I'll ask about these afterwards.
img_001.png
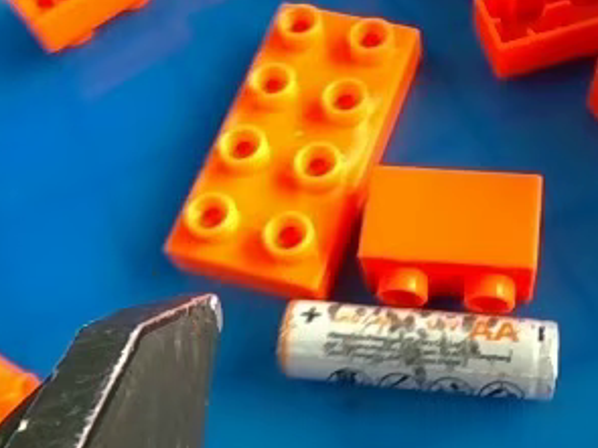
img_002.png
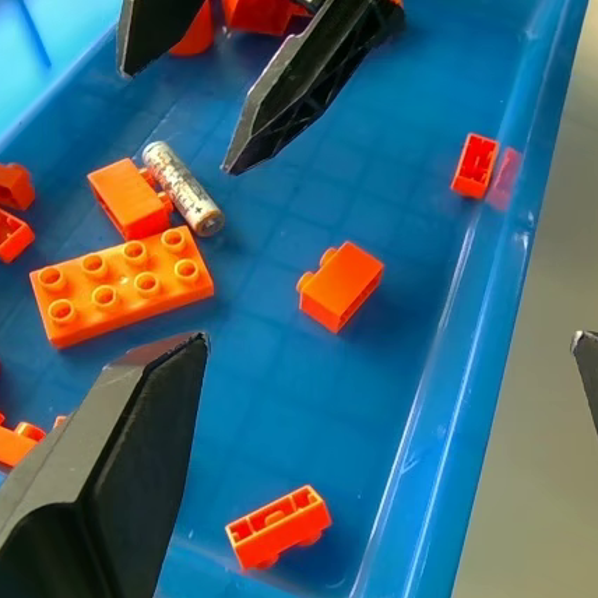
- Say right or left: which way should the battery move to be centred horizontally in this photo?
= right
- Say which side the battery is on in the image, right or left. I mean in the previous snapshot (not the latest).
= right
